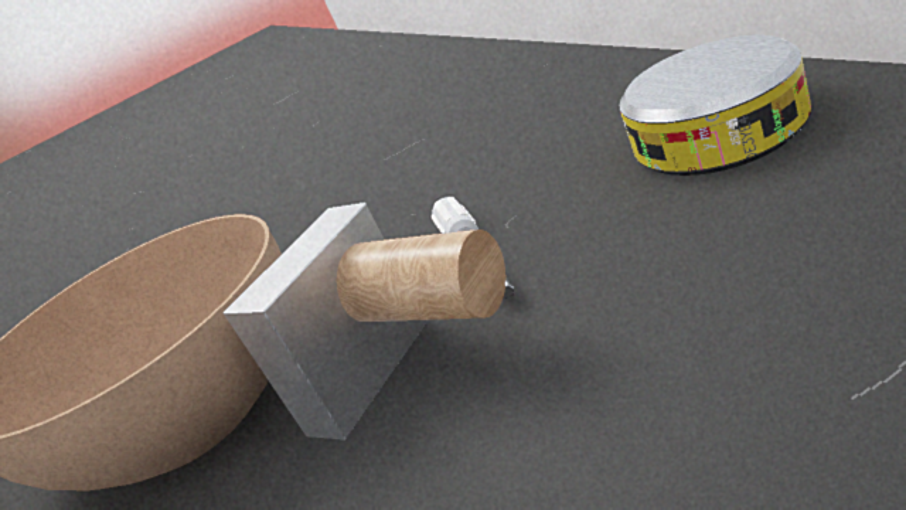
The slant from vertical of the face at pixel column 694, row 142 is 0 degrees.
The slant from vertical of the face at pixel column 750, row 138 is 0 degrees.
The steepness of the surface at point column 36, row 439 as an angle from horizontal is 88 degrees.
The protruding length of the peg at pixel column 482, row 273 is 2.3 inches.
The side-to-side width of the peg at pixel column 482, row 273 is 1.3 inches.
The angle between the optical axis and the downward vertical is 64 degrees.
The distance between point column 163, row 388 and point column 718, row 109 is 10.0 inches.
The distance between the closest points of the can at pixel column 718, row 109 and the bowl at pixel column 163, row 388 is 6.9 inches.
